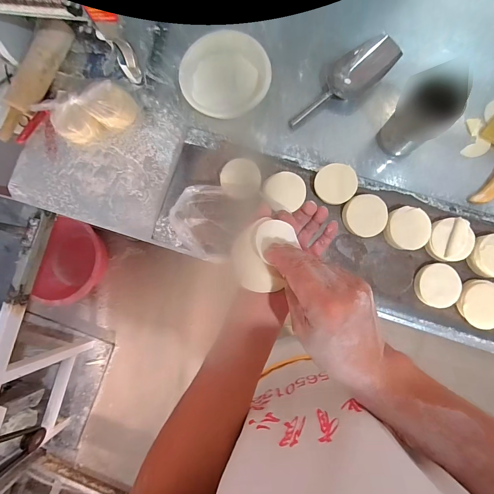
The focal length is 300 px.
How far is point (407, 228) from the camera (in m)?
0.604
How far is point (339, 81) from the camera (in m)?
0.629
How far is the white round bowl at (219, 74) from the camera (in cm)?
66.6
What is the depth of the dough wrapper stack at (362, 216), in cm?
62.4
